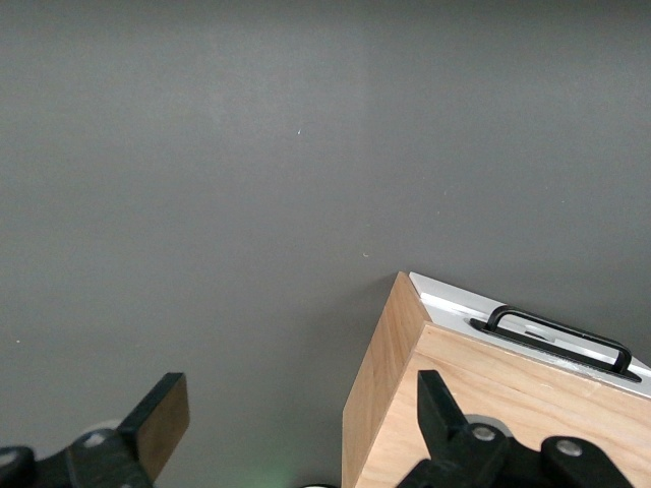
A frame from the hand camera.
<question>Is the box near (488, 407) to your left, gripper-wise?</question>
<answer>no</answer>
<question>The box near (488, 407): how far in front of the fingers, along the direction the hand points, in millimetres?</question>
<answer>roughly 234 millimetres</answer>
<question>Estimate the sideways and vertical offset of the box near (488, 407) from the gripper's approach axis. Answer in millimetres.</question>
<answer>176 millimetres right, then 124 millimetres down</answer>
